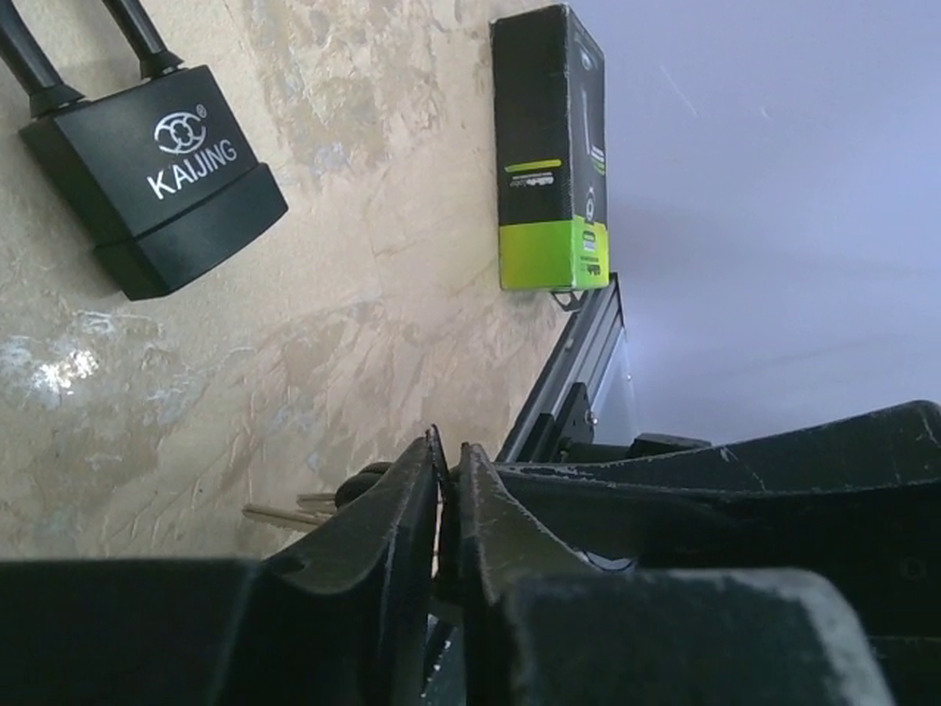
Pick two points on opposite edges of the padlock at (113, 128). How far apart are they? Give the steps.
Actual span ≈ 5.3 cm
Opposite edges: (45, 173), (207, 69)
Span in the image = √((207 - 45)² + (173 - 69)²) = 193 px
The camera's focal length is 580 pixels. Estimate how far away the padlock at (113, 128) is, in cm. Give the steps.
Distance = focal length · actual span / span in the image = 580 · 5.3 / 193 = 15.9 cm
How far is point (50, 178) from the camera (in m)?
0.148
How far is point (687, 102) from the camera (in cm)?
56.1
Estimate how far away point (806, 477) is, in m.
0.138
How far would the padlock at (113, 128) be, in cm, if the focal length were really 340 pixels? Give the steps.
Distance = focal length · actual span / span in the image = 340 · 5.3 / 193 = 9.3 cm
